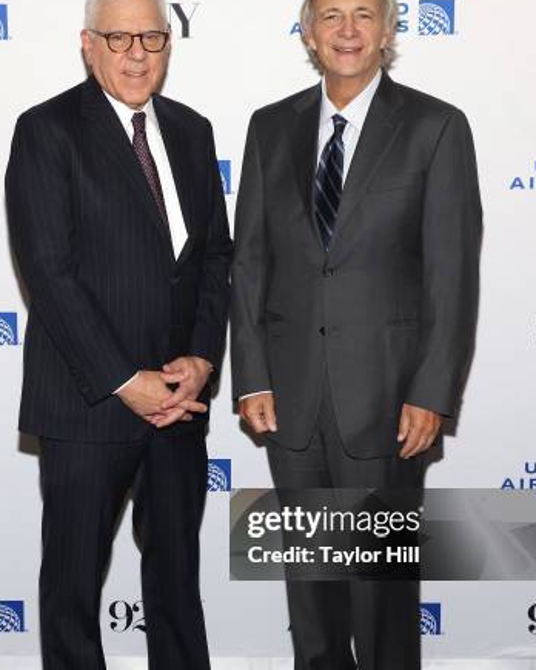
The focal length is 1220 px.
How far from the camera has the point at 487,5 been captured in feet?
11.8

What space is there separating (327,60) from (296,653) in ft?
5.07

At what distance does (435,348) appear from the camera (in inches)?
115

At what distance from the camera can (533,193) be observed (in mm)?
3650

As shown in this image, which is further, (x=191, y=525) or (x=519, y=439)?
(x=519, y=439)

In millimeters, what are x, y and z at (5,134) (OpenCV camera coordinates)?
(-780, -595, 3638)

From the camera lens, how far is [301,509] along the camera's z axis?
3.14 m

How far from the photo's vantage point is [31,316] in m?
2.98

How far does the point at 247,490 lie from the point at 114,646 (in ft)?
2.22

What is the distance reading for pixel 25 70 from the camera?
11.8 feet

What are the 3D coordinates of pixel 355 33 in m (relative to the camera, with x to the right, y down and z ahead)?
(0.21, -0.72, 2.95)

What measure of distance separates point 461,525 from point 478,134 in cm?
119

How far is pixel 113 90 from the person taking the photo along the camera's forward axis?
116 inches

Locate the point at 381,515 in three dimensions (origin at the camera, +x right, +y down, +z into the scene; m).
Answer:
(0.29, 0.46, 3.13)

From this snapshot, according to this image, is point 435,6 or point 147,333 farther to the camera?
point 435,6

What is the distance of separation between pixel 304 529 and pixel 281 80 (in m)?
1.33

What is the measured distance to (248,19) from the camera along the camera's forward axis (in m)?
3.60

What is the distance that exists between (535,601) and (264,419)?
1324 millimetres

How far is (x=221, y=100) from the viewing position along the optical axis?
3.63 m

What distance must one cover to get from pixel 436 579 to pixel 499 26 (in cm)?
169
